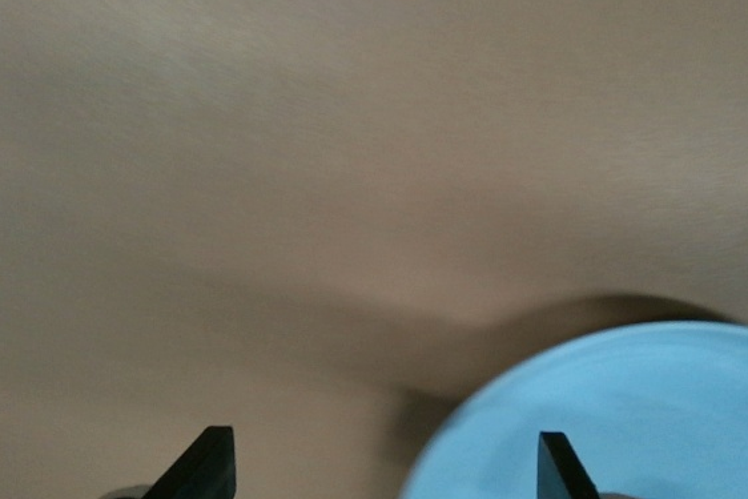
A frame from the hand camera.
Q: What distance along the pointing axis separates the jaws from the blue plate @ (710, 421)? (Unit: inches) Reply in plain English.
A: 1.2 inches or so.
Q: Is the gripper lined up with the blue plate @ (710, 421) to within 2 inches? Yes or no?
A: No
